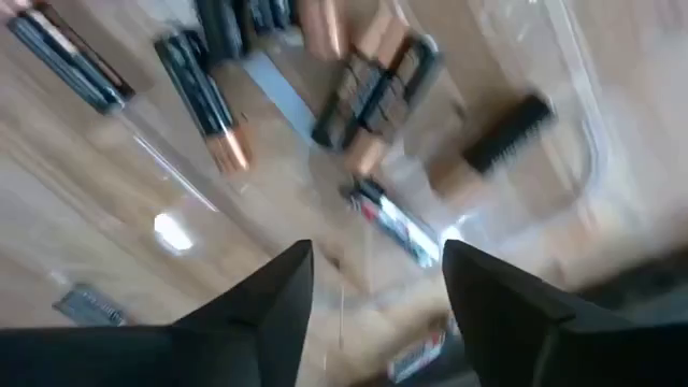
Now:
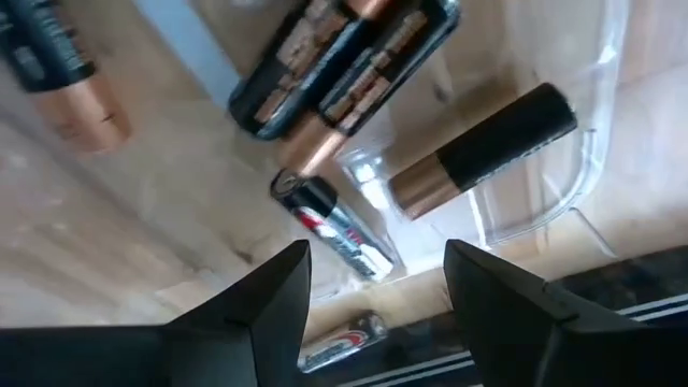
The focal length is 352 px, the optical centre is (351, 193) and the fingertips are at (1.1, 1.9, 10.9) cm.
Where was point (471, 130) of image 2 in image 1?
[486, 133]
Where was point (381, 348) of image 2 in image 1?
[460, 350]
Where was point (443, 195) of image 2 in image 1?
[468, 181]
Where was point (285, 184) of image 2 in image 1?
[349, 185]
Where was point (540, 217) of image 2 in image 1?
[576, 197]
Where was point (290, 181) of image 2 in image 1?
[352, 182]
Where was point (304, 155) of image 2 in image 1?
[360, 158]
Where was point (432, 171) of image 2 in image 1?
[458, 165]
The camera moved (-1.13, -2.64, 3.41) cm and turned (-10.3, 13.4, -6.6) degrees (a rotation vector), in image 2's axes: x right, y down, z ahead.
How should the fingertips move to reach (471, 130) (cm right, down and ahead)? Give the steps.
Same point in image 1: (486, 133)
Lens distortion: small
Corrected for the turn = (486, 133) rotated by (10.3, -13.4, 6.6) degrees = (411, 82)
Disparity in x = 411 - 471 = -60 px
Pixels from centre = 411 - 351 = 60 px
Depth = (focal length * move right - pixels from centre * move ahead) / disparity = (352 * (-1.13) - 60 * 3.41) / (-60) = (-397.76 - 204.6) / (-60) = -602.36 / (-60) = 10.0 cm
Right of the camera = (x - centre x) * depth / focal length = (471 - 351) * 10.0 / 352 = 3.4 cm
Down from the camera = (y - centre y) * depth / focal length = (130 - 193) * 10.0 / 352 = -1.8 cm
From the fingertips = (right, down, depth) - fingertips = (3.4, -1.8, 10.0) - (1.1, 1.9, 10.9) = (2.3, -3.7, -0.9) cm
Between the fingers? no
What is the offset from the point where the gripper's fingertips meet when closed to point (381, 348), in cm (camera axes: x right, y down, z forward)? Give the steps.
Same point in image 1: (460, 350)
Lens distortion: small
Corrected for the turn = (460, 350) rotated by (10.3, -13.4, 6.6) degrees = (357, 280)
Disparity in y = 280 - 348 = -68 px
Pixels from centre = 280 - 193 = 87 px
Depth = (focal length * move down - pixels from centre * move ahead) / disparity = (352 * (-2.64) - 87 * 3.41) / (-68) = (-929.28 - 296.67) / (-68) = -1225.95 / (-68) = 18.0 cm
Right of the camera = (x - centre x) * depth / focal length = (381 - 351) * 18.0 / 352 = 1.5 cm
Down from the camera = (y - centre y) * depth / focal length = (348 - 193) * 18.0 / 352 = 7.9 cm
From the fingertips = (right, down, depth) - fingertips = (1.5, 7.9, 18.0) - (1.1, 1.9, 10.9) = (0.4, 6.0, 7.1) cm
Between the fingers? no
